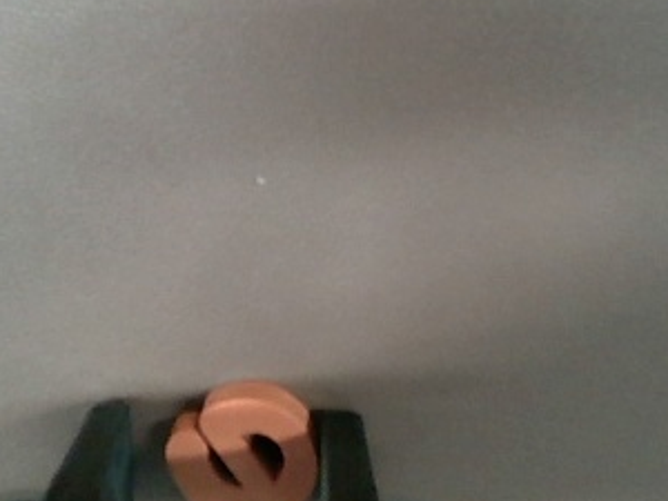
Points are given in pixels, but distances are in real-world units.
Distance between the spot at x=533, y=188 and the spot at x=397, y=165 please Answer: 0.9 inches
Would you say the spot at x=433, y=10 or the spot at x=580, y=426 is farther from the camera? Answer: the spot at x=580, y=426
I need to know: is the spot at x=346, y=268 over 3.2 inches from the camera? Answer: yes
